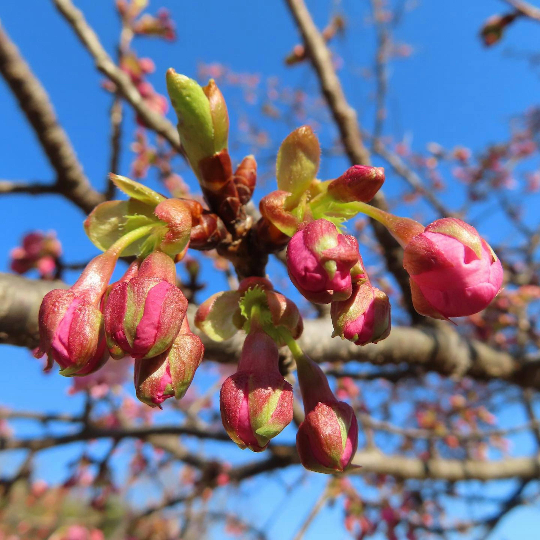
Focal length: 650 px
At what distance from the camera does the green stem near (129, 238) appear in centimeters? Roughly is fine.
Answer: The green stem near (129, 238) sits about 9 cm away.
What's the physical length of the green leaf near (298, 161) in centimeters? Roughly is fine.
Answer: Looks like 1 cm.
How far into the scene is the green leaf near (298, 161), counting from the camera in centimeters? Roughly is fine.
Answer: Maybe 9 cm.
